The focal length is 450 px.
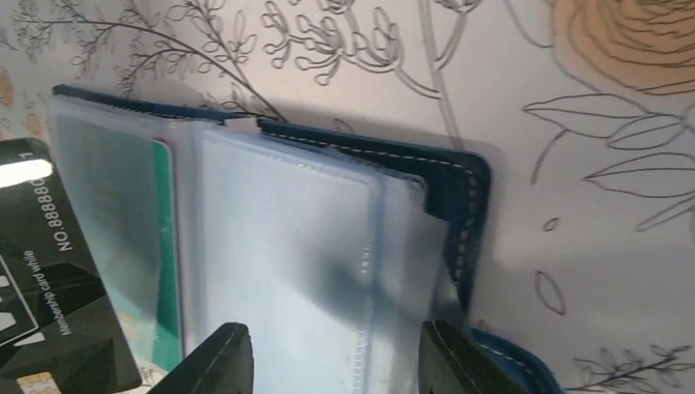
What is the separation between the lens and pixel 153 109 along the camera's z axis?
0.138 m

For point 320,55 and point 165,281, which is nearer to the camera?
point 320,55

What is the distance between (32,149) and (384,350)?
9.8 centimetres

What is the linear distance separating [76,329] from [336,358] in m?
0.076

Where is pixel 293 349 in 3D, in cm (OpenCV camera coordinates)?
(-1.4, 4.0, 11.8)

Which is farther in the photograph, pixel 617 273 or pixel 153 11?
pixel 153 11

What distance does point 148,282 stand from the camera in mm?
145

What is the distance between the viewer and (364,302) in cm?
10.1

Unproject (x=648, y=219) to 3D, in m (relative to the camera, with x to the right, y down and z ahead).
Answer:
(0.054, 0.004, 0.081)

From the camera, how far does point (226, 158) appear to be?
0.365 feet

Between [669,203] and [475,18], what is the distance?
0.158 feet

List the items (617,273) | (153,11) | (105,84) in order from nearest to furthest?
(617,273) → (153,11) → (105,84)

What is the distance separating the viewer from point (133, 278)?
0.488ft

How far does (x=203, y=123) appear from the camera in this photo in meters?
0.120

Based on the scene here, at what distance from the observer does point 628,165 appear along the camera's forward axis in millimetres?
80

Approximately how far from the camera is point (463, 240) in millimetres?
98

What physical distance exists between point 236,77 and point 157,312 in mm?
84

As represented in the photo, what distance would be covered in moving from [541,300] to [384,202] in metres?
0.039

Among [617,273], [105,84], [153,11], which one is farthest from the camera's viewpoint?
[105,84]

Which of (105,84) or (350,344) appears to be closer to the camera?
(350,344)

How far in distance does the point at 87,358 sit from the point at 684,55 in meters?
0.161

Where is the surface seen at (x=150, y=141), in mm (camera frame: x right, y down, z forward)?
(-55, -16, 123)

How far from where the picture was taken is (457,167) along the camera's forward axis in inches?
3.72
